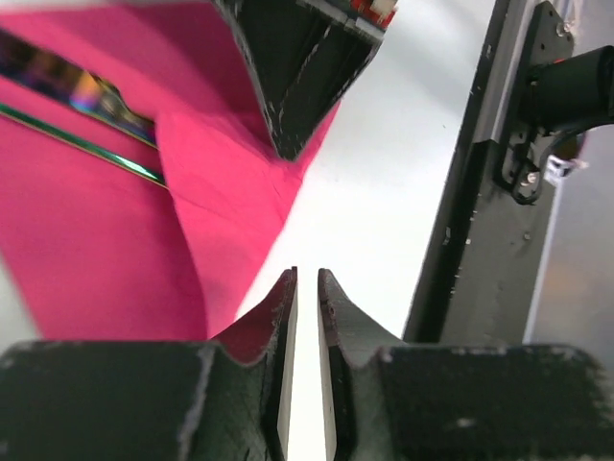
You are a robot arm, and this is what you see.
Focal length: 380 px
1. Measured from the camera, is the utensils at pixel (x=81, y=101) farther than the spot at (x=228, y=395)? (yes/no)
yes
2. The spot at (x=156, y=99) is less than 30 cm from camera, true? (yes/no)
yes
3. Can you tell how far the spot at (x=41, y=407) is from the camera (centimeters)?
3.1 cm
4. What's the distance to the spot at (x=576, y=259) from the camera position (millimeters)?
429 mm
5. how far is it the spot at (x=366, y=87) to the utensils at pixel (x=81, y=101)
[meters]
0.177 m
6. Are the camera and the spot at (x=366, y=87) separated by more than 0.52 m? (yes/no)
no
